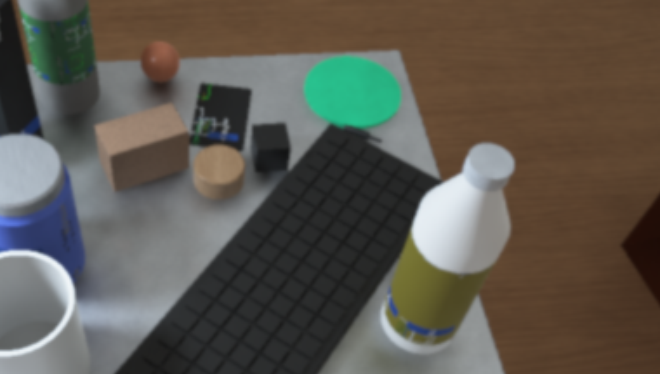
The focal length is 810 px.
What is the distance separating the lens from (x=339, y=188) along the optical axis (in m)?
0.750

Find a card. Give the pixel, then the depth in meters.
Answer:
[221,117], 0.808 meters

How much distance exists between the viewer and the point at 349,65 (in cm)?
87.5

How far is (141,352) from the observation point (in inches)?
24.45

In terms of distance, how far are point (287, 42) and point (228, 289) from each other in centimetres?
158.3

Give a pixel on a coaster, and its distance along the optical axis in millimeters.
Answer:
(353, 93), 849 millimeters

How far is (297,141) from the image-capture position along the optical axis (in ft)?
2.632

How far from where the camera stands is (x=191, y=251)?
70.4 centimetres

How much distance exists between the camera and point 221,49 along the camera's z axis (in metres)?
2.128

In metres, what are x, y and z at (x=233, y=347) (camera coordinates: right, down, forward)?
(-0.078, 0.128, 0.634)

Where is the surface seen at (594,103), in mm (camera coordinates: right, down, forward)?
(683, -213, 2181)

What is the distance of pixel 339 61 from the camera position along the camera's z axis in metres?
0.876

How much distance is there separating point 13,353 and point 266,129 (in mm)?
334

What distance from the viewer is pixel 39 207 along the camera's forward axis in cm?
57.0
